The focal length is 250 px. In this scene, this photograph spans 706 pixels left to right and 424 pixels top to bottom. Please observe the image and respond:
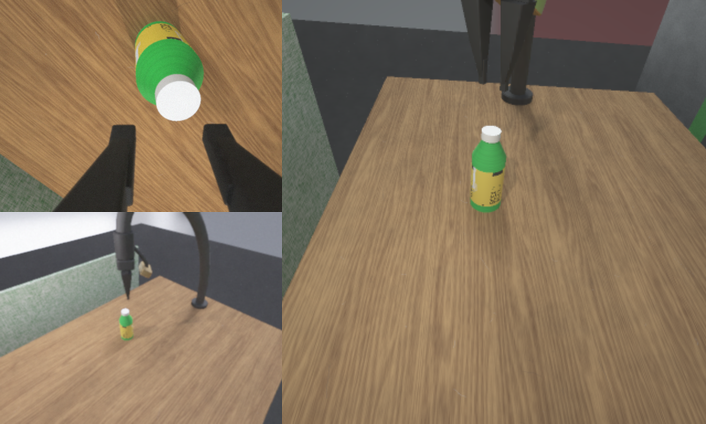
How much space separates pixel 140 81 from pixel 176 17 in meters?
0.124

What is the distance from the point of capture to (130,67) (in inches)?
12.28

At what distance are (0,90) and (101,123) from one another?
0.135 meters

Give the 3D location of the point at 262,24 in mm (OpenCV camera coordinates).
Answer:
(143, -95, 292)

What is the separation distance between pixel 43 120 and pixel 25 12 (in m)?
0.141

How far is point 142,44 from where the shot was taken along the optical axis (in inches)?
9.13

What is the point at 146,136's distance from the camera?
1.184 ft

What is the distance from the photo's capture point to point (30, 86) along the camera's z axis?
320 mm

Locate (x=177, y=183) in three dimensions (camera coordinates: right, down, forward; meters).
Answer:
(0.059, 0.126, 0.406)

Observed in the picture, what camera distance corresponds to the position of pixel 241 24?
291 millimetres

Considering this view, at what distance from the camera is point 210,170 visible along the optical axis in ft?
1.297

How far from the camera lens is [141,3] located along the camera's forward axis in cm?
27.8

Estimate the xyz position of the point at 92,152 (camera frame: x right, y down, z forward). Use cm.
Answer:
(-7.2, 7.0, 37.2)

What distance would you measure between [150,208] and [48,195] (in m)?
0.388

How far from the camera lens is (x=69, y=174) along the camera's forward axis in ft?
1.282

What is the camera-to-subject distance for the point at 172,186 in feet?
1.340
